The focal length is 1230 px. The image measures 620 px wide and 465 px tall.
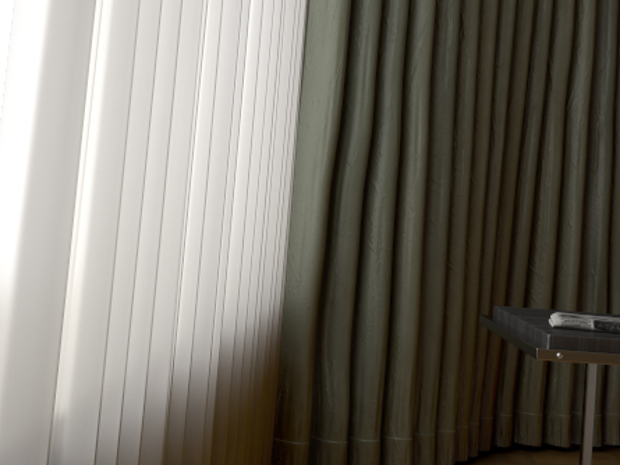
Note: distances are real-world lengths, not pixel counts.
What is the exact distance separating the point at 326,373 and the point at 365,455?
9.2 inches

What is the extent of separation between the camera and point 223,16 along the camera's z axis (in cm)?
197

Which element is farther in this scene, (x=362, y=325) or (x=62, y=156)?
(x=362, y=325)

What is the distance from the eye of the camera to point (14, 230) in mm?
1095

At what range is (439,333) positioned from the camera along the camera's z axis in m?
3.41

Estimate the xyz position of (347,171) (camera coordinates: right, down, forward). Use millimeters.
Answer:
(98, -158, 3216)

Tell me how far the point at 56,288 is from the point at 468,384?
100 inches

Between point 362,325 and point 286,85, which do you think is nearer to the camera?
point 286,85

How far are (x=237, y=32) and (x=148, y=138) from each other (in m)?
0.60

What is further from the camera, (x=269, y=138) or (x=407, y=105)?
(x=407, y=105)

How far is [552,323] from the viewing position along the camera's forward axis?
2520mm

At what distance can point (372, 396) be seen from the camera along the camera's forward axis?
3276mm

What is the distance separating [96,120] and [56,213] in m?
0.19

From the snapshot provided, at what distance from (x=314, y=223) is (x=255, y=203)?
2.44 ft

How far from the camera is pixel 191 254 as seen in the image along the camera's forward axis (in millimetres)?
1877

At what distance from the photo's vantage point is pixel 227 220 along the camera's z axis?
6.84 ft

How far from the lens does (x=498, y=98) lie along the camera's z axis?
3.58 m

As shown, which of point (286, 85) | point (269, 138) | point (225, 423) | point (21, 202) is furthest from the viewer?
point (286, 85)

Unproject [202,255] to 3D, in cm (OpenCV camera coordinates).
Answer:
(-17, 3, 198)

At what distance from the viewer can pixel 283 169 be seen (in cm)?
286

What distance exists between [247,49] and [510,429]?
1.91 meters

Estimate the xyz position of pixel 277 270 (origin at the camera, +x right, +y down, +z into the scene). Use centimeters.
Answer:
(-8, 9, 297)

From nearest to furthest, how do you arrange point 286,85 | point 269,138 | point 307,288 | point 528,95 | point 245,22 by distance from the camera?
1. point 245,22
2. point 269,138
3. point 286,85
4. point 307,288
5. point 528,95
